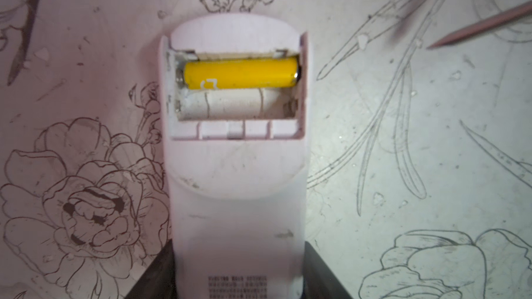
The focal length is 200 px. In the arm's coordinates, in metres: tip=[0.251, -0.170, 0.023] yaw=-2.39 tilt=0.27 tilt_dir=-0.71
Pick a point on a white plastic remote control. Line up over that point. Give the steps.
White plastic remote control: at (237, 212)
Spot straight below the gripper: (236, 254)
Offset right in the picture ≈ 0.001 m
Offset up in the picture ≈ 0.028 m
Picture right, in the arm's axes = (cos(yaw), sin(yaw)) = (cos(-2.39), sin(-2.39)) = (-0.731, -0.683)
Picture up, in the arm's axes = (-sin(yaw), cos(yaw)) = (0.683, -0.731)
Move = offset right · picture right + offset up · picture up = 0.001 · (-0.731, -0.683) + 0.028 · (0.683, -0.731) = (0.018, -0.021) m
Goal = tip + move = (0.251, -0.170) + (0.018, -0.021) = (0.269, -0.191) m
Length of the move = √(0.018² + (-0.021)²) = 0.028 m
Lined up to begin with (within 0.02 m)? 0.028 ≥ 0.02, so no
